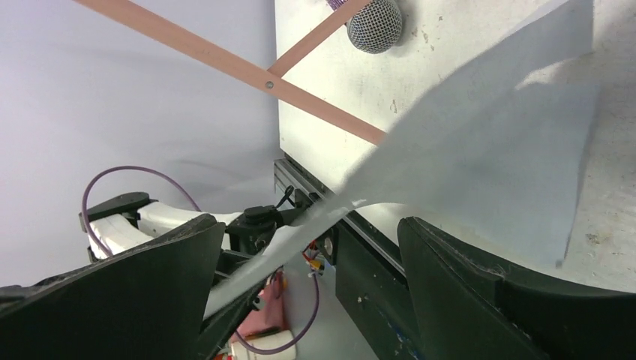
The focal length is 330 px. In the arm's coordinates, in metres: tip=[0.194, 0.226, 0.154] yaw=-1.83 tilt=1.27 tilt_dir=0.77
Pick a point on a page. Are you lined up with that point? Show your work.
Page: at (487, 150)
Spot straight below the gripper: (539, 181)
Offset right in the image ≈ -0.042 m
Offset up in the image ≈ 0.009 m
Image right, in the arm's axes = (cos(yaw), sin(yaw)) = (cos(-1.83), sin(-1.83)) = (-0.256, -0.967)
Image up, in the arm's axes = (-sin(yaw), cos(yaw)) = (0.967, -0.256)
Move = offset right · image right + offset up · image up = -0.042 · (-0.256, -0.967) + 0.009 · (0.967, -0.256) = (0.019, 0.038) m
Goal = tip + move = (0.194, 0.226) + (0.019, 0.038) = (0.213, 0.264) m
Distance to move = √(0.019² + 0.038²) = 0.042 m
Lined up (within 0.02 m)? 0.042 ≥ 0.02, so no
